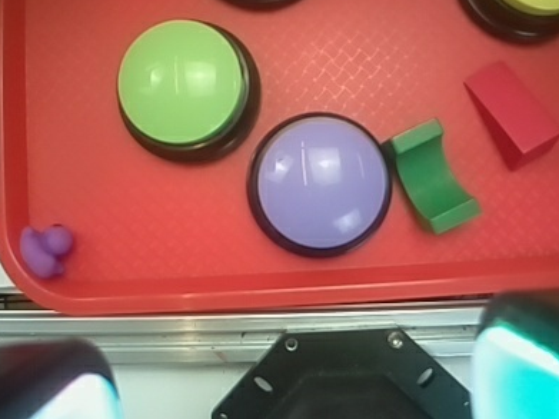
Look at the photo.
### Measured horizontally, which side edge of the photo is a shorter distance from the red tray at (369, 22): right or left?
Right.

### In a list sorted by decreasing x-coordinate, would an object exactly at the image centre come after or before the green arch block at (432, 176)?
After.

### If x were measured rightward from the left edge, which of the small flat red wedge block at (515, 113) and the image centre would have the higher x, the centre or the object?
The object.

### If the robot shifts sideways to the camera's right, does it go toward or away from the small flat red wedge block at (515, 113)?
Toward.

